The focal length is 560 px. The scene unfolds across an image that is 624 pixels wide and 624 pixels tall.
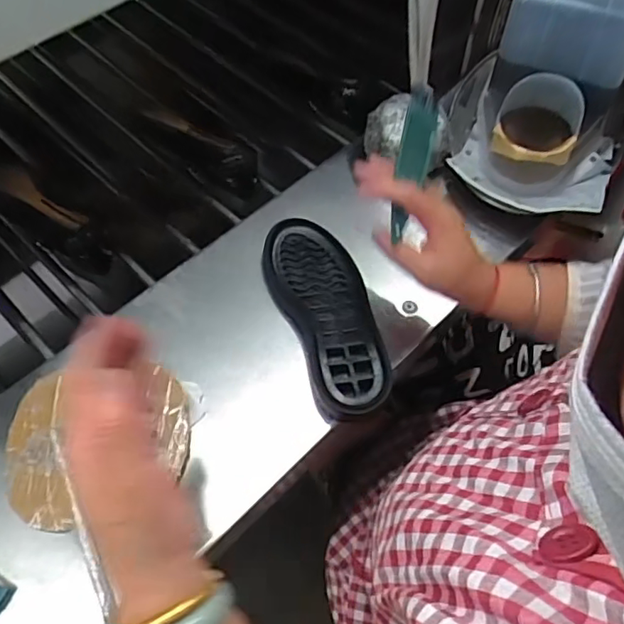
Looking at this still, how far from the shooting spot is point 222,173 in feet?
2.26

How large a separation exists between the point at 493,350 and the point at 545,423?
378 mm

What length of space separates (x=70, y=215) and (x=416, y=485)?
0.48m

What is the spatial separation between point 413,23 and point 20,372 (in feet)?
2.38

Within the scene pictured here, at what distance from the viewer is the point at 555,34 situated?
60.5 cm

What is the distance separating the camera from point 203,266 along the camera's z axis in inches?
24.06

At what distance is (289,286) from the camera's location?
0.58 metres

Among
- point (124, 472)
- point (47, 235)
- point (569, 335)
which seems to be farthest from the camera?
point (47, 235)

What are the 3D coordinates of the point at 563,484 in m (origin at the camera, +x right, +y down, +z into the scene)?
(0.116, 0.080, 0.261)

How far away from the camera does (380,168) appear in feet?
1.59

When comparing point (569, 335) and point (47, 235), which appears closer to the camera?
point (569, 335)

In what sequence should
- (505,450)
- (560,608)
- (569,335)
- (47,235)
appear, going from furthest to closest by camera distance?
(47,235)
(569,335)
(505,450)
(560,608)

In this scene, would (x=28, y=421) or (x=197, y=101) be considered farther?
(x=197, y=101)

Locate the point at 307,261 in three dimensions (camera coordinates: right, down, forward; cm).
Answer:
(-0.5, -5.4, 60.1)

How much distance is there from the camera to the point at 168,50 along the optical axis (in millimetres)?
825

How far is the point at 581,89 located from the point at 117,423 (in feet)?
1.96

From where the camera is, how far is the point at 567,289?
19.15 inches

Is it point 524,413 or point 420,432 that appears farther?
point 420,432

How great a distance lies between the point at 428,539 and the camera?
0.28 metres

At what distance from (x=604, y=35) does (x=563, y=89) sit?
0.204 ft

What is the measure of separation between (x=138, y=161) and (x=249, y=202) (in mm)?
368

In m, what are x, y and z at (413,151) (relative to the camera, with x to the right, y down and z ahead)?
(0.086, -0.135, 0.474)

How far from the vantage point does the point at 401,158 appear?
1.542 ft
